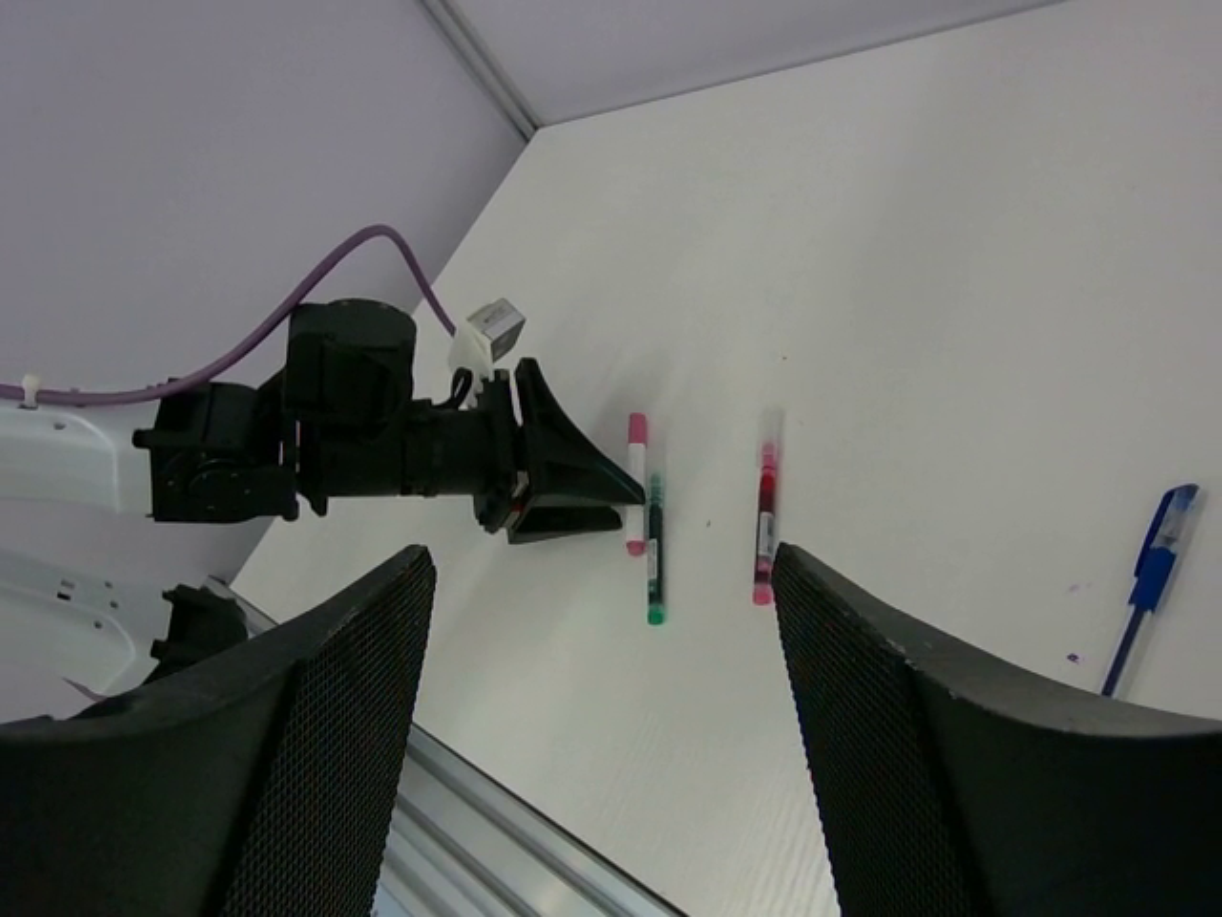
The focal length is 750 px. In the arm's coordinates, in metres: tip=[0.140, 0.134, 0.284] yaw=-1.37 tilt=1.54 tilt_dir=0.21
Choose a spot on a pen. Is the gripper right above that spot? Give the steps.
Pen: at (1159, 549)
Where the gripper would land: (937, 831)
Gap right in the picture ≈ 0.130 m
Gap up in the picture ≈ 0.100 m
Picture right, in the arm's axes = (cos(yaw), sin(yaw)) = (cos(-1.37), sin(-1.37)) = (0.199, -0.980)
Picture up, in the arm's axes = (-sin(yaw), cos(yaw)) = (0.980, 0.199)
Move = gap right * picture right + gap up * picture up = 0.130 * (0.199, -0.980) + 0.100 * (0.980, 0.199) = (0.124, -0.108) m
Target = tip + move = (0.140, 0.134) + (0.124, -0.108) = (0.264, 0.026) m
Length of the move = sqrt(0.124^2 + (-0.108)^2) = 0.164 m
Lined up (within 0.02 m)? 0.164 >= 0.02, so no
